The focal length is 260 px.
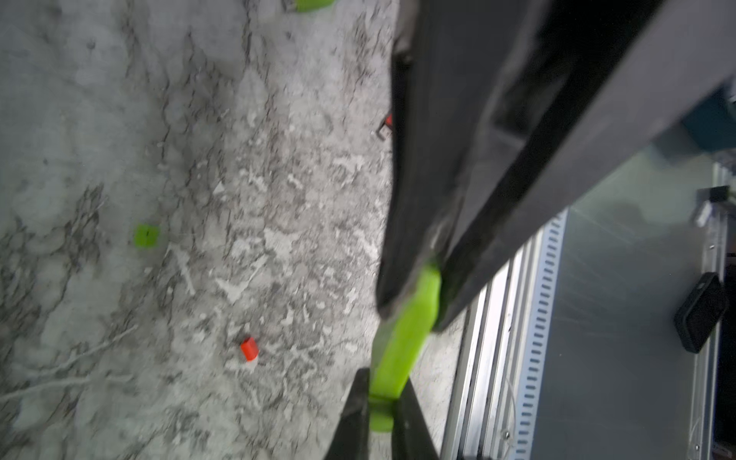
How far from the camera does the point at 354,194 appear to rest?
0.29 metres

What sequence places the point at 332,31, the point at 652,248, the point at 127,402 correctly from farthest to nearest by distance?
the point at 652,248, the point at 332,31, the point at 127,402

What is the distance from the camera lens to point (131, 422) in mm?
212

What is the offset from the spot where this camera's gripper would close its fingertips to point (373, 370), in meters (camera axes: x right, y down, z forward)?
(-0.001, -0.013, -0.020)

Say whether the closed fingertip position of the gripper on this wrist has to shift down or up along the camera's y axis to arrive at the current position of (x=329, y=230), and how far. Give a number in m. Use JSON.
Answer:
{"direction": "up", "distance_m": 0.054}

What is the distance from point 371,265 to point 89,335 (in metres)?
0.24

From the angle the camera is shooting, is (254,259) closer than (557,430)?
Yes

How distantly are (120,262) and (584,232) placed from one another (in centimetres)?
56.8

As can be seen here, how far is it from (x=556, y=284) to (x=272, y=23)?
47.0 cm

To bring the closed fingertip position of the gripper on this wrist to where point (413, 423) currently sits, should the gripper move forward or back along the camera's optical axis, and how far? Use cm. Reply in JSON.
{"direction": "back", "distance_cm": 2.8}

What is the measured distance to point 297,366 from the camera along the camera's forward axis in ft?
0.84

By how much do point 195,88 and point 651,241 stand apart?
0.70 metres

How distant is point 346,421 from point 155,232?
248 millimetres

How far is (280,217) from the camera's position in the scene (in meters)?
0.26

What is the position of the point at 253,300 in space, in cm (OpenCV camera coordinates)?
(-11.8, 6.0, 24.8)

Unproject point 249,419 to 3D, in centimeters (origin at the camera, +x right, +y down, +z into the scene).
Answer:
(-11.8, 16.2, 24.0)

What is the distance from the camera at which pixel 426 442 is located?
6.2 centimetres

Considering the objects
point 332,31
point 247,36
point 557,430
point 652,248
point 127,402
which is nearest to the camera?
point 127,402

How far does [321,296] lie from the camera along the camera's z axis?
0.27 metres

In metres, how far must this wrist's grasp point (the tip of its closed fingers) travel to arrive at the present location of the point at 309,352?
0.19

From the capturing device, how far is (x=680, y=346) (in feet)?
1.50

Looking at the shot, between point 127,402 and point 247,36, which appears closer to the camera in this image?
point 127,402

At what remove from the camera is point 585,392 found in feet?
1.24

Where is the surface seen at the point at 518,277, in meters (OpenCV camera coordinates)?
(0.193, 0.055, 0.350)

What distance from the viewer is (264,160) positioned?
0.847ft
